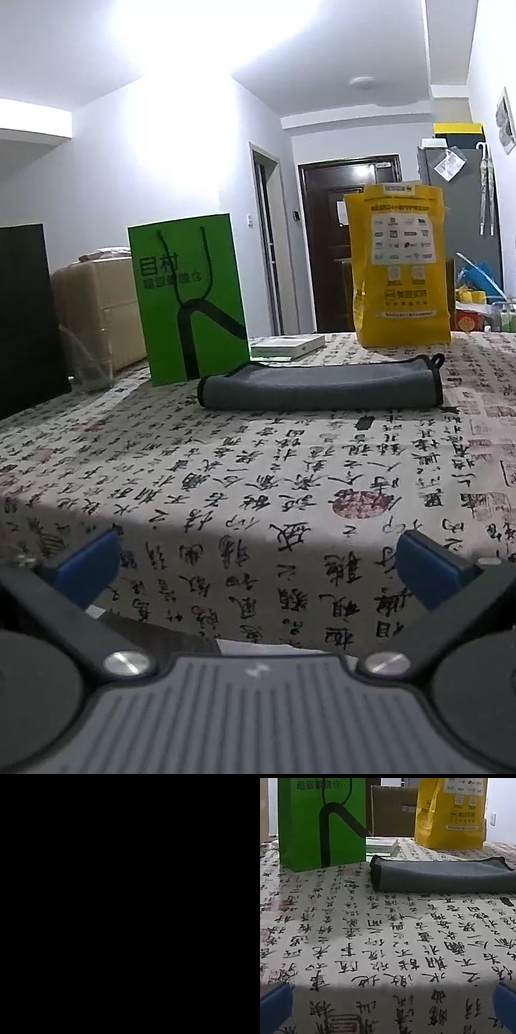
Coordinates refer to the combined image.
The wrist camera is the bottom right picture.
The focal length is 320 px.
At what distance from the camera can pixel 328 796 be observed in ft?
1.95

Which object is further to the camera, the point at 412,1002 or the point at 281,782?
the point at 281,782

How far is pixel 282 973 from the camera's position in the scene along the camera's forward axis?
28.1cm

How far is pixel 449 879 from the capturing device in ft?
1.65

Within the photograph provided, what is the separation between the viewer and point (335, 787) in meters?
0.60

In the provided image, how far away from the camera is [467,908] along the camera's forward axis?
447 mm

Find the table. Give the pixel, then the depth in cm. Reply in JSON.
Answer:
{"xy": [396, 946], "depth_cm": 33.9}

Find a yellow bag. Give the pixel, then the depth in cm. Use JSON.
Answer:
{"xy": [453, 793], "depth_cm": 78.1}

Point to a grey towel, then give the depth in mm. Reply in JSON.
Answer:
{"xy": [453, 875], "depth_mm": 506}

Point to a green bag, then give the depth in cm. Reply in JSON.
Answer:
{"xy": [322, 802], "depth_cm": 59.2}

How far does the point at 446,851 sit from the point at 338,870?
13.21 inches

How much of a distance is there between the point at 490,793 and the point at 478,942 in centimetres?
220.4

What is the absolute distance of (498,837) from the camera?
2110mm

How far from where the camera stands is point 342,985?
271 millimetres

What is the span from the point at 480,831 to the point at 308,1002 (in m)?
0.75

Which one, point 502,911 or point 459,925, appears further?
point 502,911

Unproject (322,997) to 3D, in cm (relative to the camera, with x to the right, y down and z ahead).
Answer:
(-5.8, 8.1, 26.8)

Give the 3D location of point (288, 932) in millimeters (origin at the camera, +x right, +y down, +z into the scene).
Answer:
(-118, 31, 361)

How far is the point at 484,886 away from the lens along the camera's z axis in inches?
20.06

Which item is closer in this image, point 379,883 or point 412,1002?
point 412,1002
